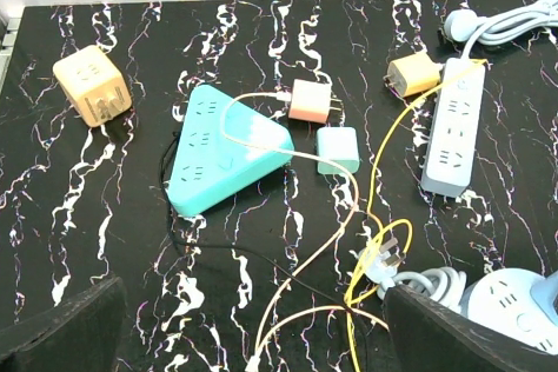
estimated width of the white power strip located at <446, 175> = 1.8 in.
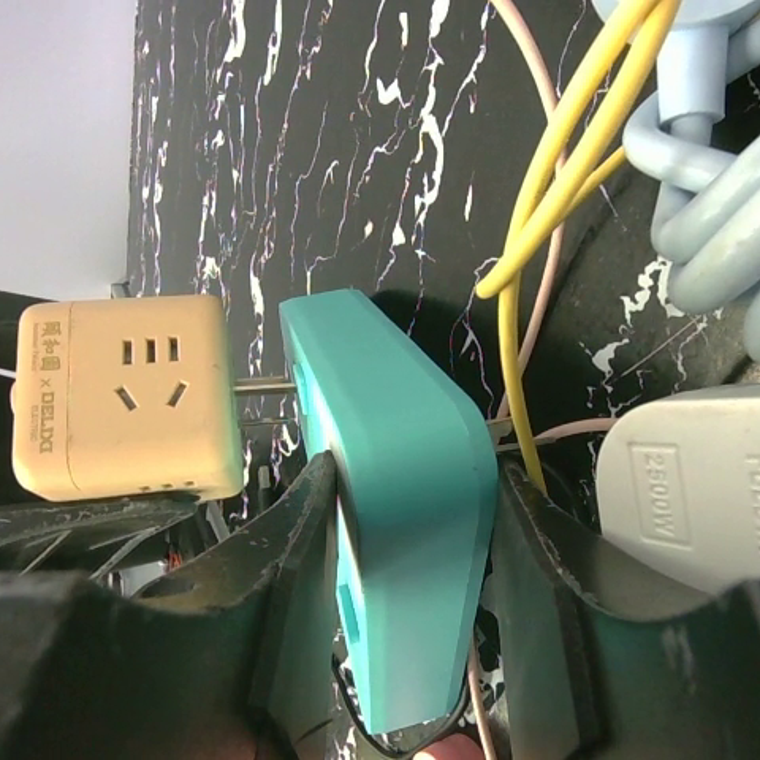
estimated width of the beige socket cube = 2.3 in.
